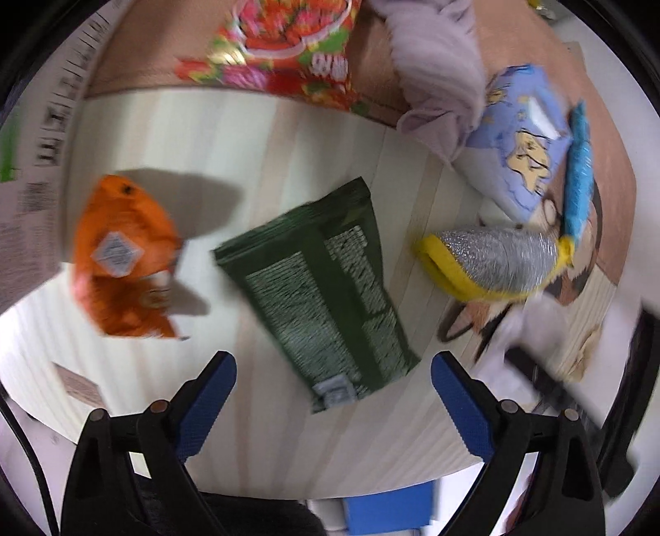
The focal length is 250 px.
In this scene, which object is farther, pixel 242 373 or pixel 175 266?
pixel 242 373

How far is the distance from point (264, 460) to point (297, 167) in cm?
36.6

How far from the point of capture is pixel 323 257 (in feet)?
0.591

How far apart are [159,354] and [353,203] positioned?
0.215 metres

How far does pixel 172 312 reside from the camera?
0.178m

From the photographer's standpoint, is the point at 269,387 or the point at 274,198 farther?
the point at 269,387

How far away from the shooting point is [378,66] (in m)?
0.135

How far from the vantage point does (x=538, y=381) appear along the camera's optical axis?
17.1 cm

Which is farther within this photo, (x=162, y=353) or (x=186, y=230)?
(x=162, y=353)

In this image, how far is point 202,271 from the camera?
17.1cm

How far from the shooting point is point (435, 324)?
0.242m

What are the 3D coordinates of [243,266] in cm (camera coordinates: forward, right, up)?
(17.3, -6.3, 1.0)

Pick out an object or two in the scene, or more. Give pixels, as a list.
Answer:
- silver-and-yellow mitt (495, 262)
- orange packet (120, 264)
- green packet (330, 285)

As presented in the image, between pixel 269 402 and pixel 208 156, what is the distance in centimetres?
23.3

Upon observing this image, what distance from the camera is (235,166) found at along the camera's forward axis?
0.485 feet

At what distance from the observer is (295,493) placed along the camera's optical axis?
357 mm

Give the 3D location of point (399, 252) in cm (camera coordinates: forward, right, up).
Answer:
(20.0, 5.4, 2.2)

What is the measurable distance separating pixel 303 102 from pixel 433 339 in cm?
24.8
